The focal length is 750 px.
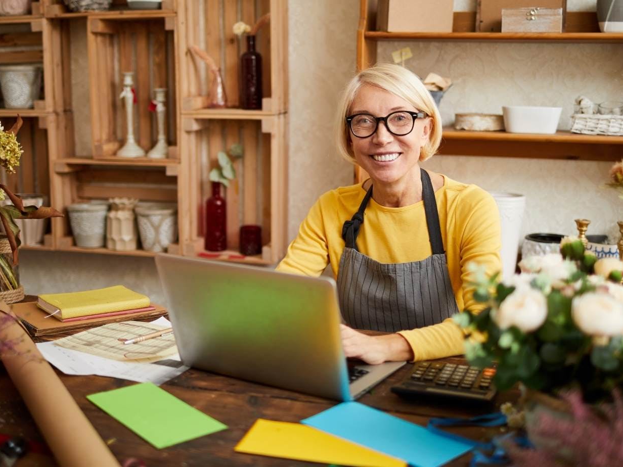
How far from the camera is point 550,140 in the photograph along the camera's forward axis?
109 inches

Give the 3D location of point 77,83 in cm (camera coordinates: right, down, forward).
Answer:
(-113, -72, 355)

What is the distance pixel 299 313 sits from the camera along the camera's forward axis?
1.17m

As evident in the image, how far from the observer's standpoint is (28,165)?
3.67m

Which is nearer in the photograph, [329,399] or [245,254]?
[329,399]

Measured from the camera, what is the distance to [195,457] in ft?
3.41

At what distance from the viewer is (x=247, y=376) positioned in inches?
52.0

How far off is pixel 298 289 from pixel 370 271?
32.6 inches

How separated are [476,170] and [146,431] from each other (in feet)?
7.55

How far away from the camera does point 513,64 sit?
119 inches

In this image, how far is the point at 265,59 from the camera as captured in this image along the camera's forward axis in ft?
10.6

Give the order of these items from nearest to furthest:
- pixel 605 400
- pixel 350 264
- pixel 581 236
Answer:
pixel 605 400 → pixel 350 264 → pixel 581 236

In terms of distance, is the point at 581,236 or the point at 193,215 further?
the point at 193,215

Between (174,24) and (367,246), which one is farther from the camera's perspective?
(174,24)

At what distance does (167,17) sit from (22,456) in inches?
93.6

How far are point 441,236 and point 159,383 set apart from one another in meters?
0.91

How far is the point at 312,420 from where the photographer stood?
1.15 m

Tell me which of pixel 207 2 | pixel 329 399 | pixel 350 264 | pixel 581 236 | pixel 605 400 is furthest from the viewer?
pixel 207 2

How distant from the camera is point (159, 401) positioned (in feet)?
4.03

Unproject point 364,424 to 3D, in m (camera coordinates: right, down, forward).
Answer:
(0.08, 0.29, 1.14)

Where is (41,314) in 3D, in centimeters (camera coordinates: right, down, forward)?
(-63, 19, 171)

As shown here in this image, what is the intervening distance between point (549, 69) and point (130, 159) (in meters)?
1.79

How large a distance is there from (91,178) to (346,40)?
1418 mm
